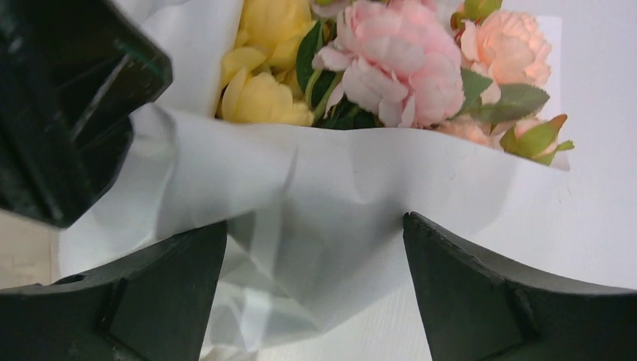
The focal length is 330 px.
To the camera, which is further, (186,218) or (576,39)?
(576,39)

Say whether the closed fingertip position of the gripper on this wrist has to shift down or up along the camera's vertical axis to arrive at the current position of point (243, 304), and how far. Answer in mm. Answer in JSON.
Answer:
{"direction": "down", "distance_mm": 44}

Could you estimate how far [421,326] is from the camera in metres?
0.227

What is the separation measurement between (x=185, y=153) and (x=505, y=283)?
100 millimetres

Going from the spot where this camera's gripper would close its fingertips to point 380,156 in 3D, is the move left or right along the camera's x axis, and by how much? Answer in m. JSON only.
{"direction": "right", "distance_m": 0.028}

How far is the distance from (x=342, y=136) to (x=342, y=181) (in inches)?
0.77

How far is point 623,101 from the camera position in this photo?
256mm

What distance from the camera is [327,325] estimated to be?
6.50 inches

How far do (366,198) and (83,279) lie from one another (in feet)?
0.319

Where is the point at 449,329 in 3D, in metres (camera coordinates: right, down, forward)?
(0.040, 0.045, 0.097)

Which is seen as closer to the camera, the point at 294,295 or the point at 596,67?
the point at 294,295

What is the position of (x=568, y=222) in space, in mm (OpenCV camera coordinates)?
(192, 31, 246)

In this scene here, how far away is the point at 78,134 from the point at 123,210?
0.114 feet

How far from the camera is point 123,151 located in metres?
0.113

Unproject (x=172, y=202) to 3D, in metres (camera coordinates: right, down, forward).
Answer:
(-0.052, 0.007, 0.116)

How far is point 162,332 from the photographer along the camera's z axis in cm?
8.8

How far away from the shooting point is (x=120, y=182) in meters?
0.115

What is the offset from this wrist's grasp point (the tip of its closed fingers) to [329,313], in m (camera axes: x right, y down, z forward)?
(0.008, 0.049, 0.012)

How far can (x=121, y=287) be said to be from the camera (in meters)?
0.070

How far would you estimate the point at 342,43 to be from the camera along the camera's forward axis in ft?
0.489

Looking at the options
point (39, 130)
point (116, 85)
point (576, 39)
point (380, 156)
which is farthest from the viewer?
point (576, 39)

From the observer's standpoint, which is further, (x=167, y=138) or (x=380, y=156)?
(x=380, y=156)

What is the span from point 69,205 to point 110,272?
0.85 inches

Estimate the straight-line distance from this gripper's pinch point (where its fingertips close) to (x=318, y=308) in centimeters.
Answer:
4.6

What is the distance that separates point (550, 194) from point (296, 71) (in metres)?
0.213

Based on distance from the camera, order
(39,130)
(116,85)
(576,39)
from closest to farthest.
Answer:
(39,130) → (116,85) → (576,39)

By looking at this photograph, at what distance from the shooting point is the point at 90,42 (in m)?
0.093
